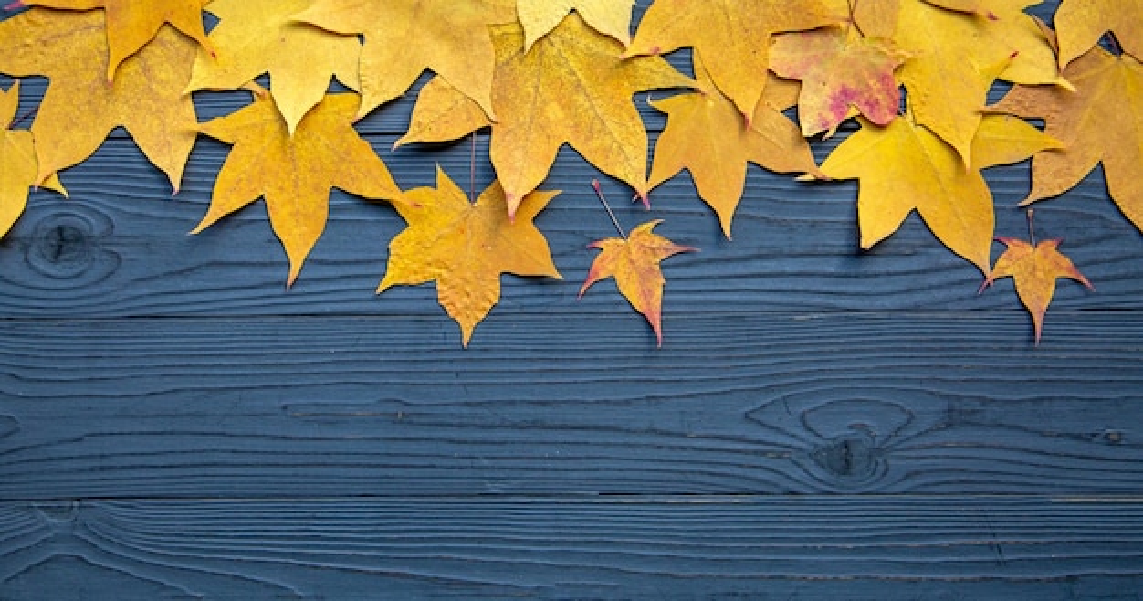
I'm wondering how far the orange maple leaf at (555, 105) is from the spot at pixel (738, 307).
Approximately 15.9 centimeters

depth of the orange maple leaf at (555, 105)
Approximately 91.7 centimeters

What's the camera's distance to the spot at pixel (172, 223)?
Approximately 93.7 centimeters

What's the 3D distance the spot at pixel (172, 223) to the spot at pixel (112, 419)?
Approximately 11.8 centimeters

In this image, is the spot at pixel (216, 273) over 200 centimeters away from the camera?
No

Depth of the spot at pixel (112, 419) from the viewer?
Approximately 92.8 centimeters

